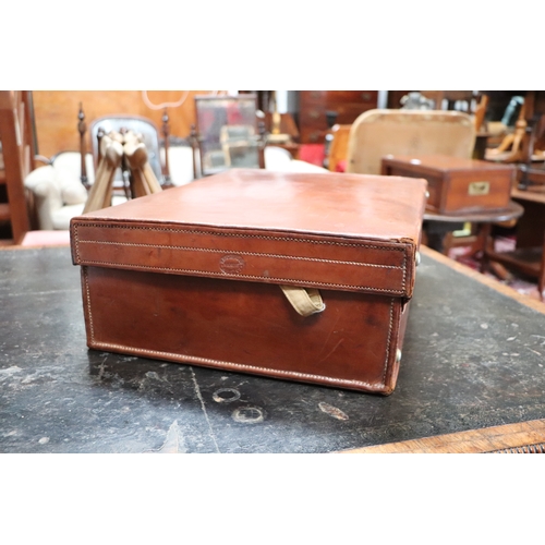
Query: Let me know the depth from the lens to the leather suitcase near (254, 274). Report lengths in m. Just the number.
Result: 0.978
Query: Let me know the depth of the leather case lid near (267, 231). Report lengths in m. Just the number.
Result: 0.968
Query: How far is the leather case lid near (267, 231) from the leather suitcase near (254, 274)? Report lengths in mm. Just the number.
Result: 53
